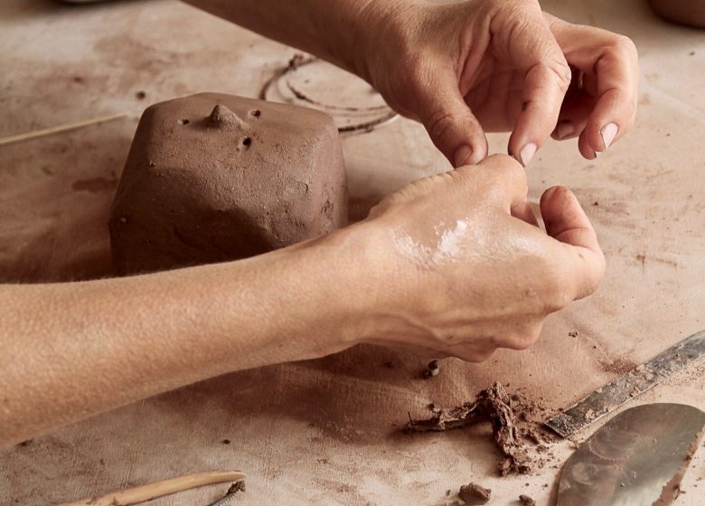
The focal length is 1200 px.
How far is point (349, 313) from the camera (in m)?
0.429
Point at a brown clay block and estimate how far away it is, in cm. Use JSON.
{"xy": [224, 182], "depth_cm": 51.5}
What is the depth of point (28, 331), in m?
0.404
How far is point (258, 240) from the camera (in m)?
0.520
